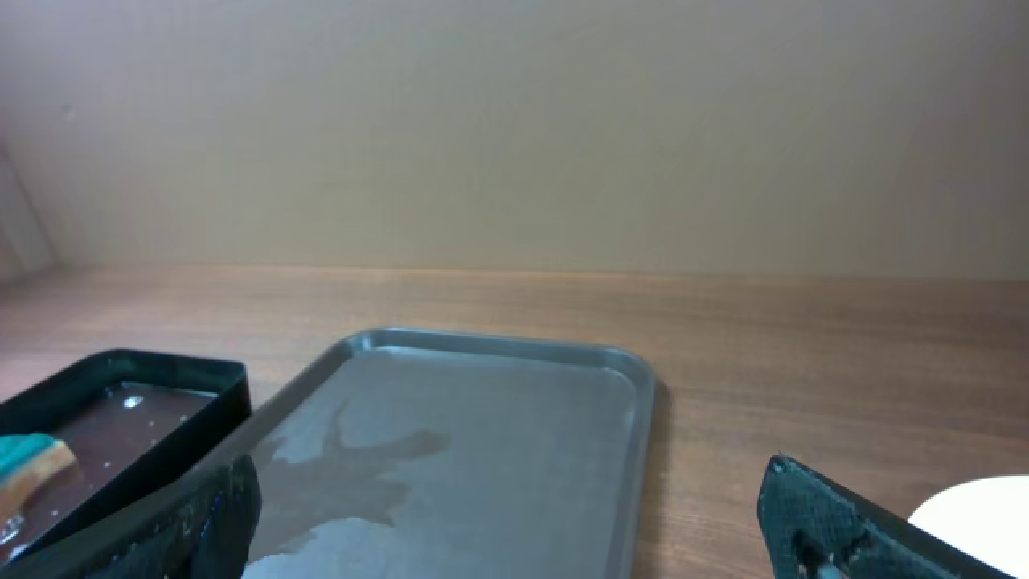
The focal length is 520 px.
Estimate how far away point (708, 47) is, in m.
0.499
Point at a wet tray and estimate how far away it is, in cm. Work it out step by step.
Location: (481, 435)
Edge pixels: (209, 453), (647, 453)
Apparent span = 647 - 209 = 438 px
Real span ≈ 31.1 cm
Distance from the camera = focal length × real span / apparent span = 520 × 31.1 / 438 = 36.9 cm
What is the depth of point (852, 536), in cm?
7.0
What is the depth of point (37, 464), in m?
0.368
